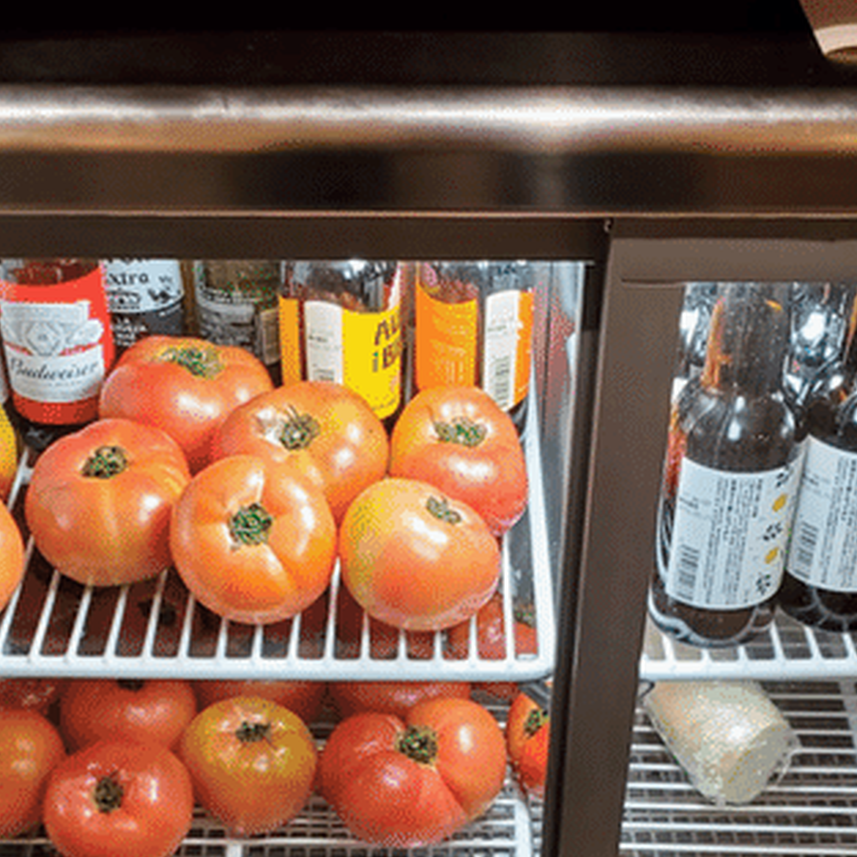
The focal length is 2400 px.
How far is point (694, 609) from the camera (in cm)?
121.1
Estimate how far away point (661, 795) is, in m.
1.413
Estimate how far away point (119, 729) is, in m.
1.342
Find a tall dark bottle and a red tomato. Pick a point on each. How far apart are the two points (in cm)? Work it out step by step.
Tall dark bottle: pixel (726, 475), depth ≈ 114.4 cm
Red tomato: pixel (414, 773), depth ≈ 130.3 cm
Offset in the image plane ≈ 21.2 cm
Depth offset = 130.3 - 114.4 = 15.9 cm
Straight-line distance = sqrt(offset in the image plane^2 + depth offset^2) = sqrt(21.2^2 + 15.9^2) = 26.5 cm
